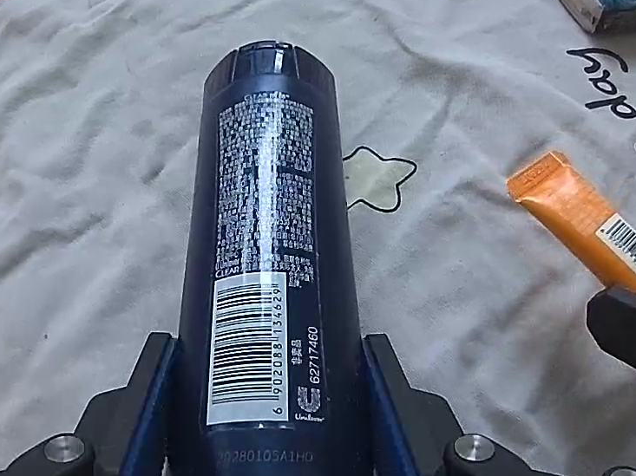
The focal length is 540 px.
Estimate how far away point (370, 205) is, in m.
0.163
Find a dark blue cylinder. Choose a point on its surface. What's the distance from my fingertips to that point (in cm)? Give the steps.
Where the fingertips would meet: pixel (265, 353), depth ≈ 13.1 cm
Dark blue cylinder: pixel (269, 407), depth ≈ 9.3 cm
Ahead = object depth - fingertip depth = 9.3 - 13.1 = -3.8 cm
Right of the fingertips ≈ 0.1 cm
Down from the fingertips ≈ 0.1 cm
Distance = √(ahead² + right² + down²) = √((-3.8)² + 0.1² + 0.1²) = 3.8 cm
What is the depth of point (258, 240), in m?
0.115
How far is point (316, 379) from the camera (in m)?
0.098
